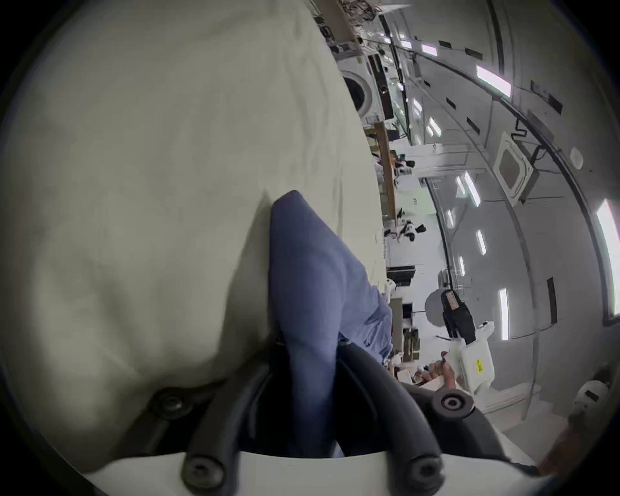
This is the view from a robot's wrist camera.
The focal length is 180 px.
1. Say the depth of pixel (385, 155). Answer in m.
approx. 1.53m
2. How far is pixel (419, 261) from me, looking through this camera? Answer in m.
approx. 4.68m
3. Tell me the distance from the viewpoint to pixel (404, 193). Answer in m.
approx. 5.15m
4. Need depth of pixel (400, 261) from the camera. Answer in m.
approx. 4.81m
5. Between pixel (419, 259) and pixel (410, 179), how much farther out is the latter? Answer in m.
approx. 1.36m
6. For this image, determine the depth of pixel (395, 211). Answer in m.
approx. 2.29m
